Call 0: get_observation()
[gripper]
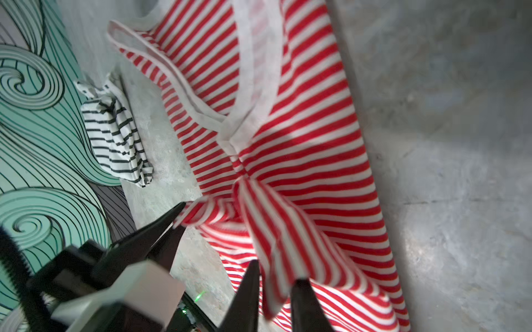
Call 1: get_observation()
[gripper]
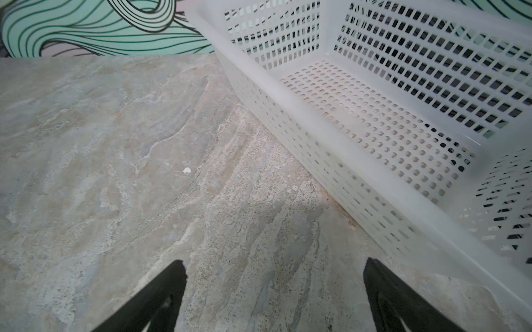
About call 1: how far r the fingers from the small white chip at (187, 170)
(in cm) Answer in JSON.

{"estimate_cm": 15.3}

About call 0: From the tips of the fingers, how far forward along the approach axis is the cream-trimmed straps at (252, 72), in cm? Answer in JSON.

{"estimate_cm": 7.8}

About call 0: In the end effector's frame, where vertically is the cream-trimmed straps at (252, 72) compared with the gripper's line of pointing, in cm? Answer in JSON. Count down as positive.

{"down_cm": -8.3}

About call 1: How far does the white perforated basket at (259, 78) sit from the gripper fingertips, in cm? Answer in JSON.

{"estimate_cm": 12.1}

